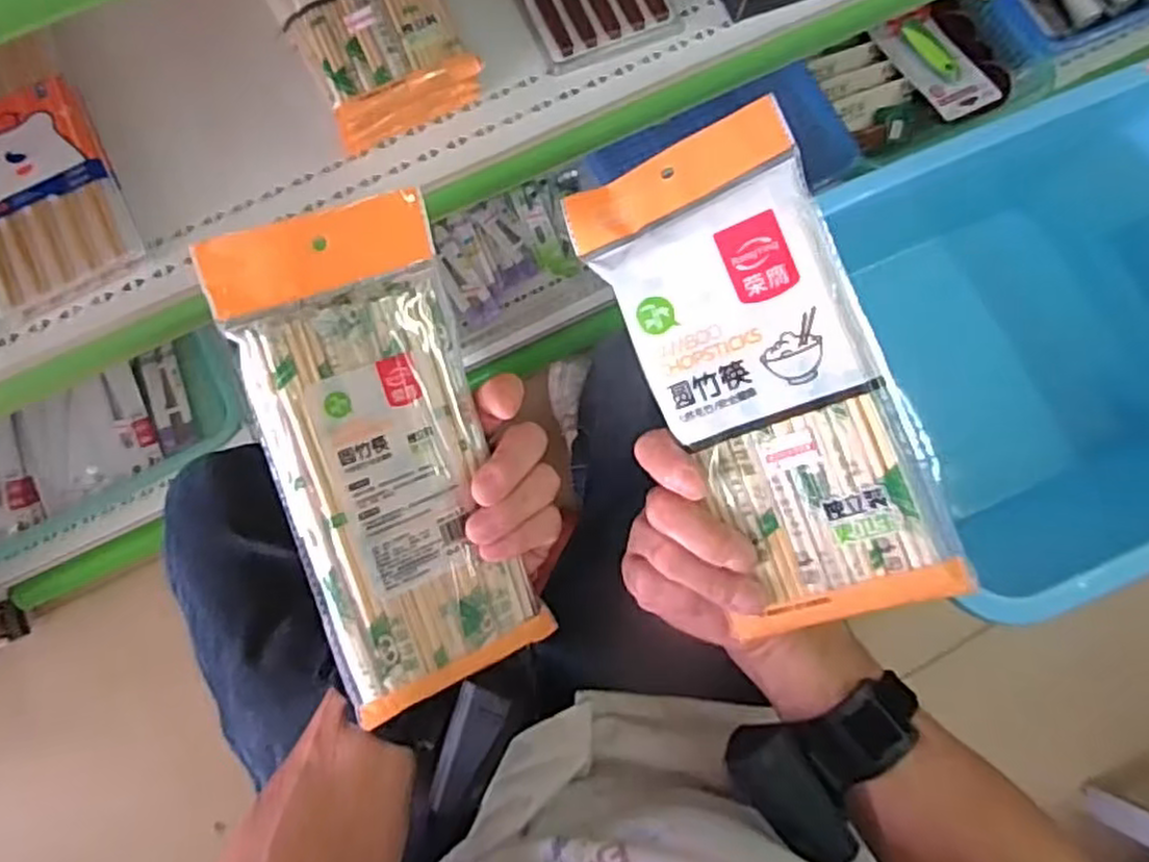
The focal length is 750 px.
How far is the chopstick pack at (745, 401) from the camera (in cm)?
38.0
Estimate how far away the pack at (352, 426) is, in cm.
38.6
